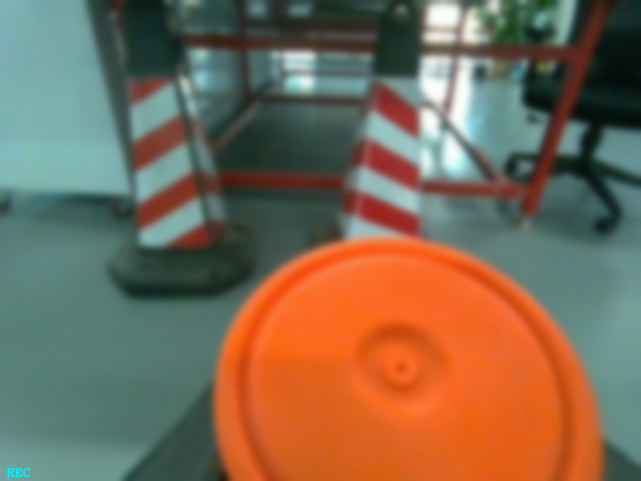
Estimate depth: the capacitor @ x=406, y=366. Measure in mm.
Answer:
68
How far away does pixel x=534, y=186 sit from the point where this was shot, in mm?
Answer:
1328
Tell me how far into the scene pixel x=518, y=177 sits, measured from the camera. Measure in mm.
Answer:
1535
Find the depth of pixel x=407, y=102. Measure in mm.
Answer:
924
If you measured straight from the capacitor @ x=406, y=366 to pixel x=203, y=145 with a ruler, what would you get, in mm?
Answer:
1022
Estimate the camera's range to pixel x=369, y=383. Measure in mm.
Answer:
68
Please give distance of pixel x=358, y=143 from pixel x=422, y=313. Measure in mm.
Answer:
987
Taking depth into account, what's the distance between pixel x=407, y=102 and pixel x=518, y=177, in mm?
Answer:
818
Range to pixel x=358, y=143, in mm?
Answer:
1013
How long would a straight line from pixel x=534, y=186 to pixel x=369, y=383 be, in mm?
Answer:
1446
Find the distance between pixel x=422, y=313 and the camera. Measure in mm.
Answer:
68
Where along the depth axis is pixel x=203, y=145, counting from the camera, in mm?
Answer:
997
